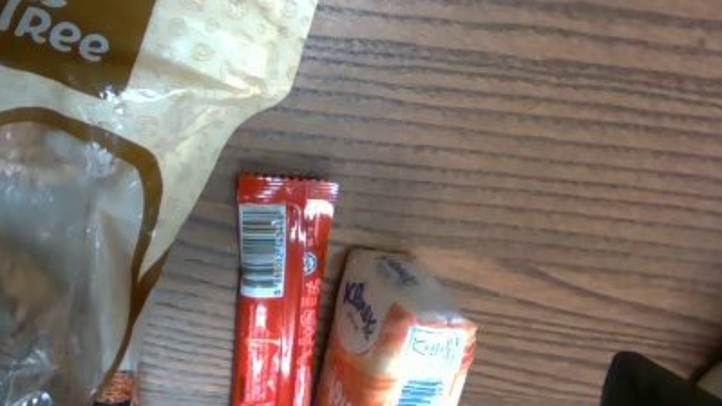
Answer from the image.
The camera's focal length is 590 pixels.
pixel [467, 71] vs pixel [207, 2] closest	Pixel [207, 2].
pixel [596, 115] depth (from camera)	24 centimetres.
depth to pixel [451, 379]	18 centimetres.
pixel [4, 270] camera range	16 centimetres.
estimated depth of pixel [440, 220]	23 centimetres.
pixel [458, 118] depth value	22 centimetres.
